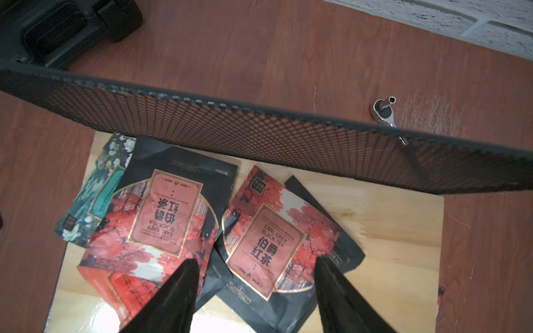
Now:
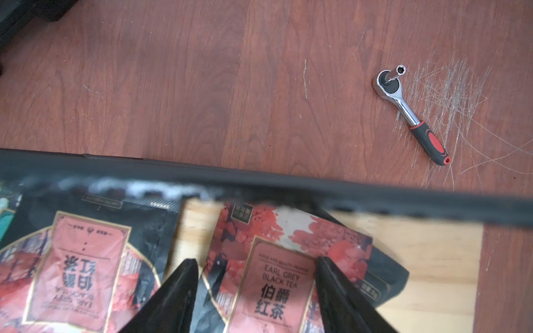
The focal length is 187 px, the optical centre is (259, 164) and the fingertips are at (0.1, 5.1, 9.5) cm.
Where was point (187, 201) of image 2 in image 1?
[239, 172]
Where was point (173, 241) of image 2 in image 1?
[227, 199]
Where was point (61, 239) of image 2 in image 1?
[156, 187]
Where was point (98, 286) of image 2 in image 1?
[178, 221]
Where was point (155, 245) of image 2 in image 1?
[217, 198]
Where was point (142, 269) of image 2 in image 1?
[208, 213]
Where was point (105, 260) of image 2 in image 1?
[185, 204]
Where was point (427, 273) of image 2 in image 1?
[405, 236]
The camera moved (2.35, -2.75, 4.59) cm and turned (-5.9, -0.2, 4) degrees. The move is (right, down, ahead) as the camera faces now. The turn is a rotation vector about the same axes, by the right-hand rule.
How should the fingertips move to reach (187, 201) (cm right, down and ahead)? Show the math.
Same point in image 1: (239, 172)
Lens distortion: small
With the camera's turn undone = (239, 172) rotated by (5.9, 0.2, -4) degrees = (240, 154)
Disparity in x = 240 - 187 = 53 px
Pixels from centre = 240 - 259 = -19 px
Depth = (focal length * move right - pixels from centre * move ahead) / disparity = (187 * 2.35 - (-19) * 4.59) / 53 = (439.45 - (-87.21)) / 53 = 526.66 / 53 = 9.9 cm
Right of the camera: about -3.8 cm
Down from the camera: about 1.8 cm
From the fingertips = (right, down, depth) - fingertips = (-3.8, 1.8, 9.9) - (0.1, 5.1, 9.5) = (-3.9, -3.3, 0.4) cm
Would closing now pinch that exact spot? no
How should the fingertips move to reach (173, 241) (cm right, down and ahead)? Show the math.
Same point in image 1: (227, 199)
Lens distortion: small
With the camera's turn undone = (227, 199) rotated by (5.9, 0.2, -4) degrees = (230, 181)
Disparity in y = 181 - 241 = -60 px
Pixels from centre = 181 - 164 = 17 px
Depth = (focal length * move down - pixels from centre * move ahead) / disparity = (187 * (-2.75) - 17 * 4.59) / (-60) = (-514.25 - 78.03) / (-60) = -592.28 / (-60) = 9.9 cm
Right of the camera: about -4.5 cm
Down from the camera: about 3.8 cm
From the fingertips = (right, down, depth) - fingertips = (-4.5, 3.8, 9.9) - (0.1, 5.1, 9.5) = (-4.6, -1.3, 0.4) cm
Would closing now pinch that exact spot? maybe
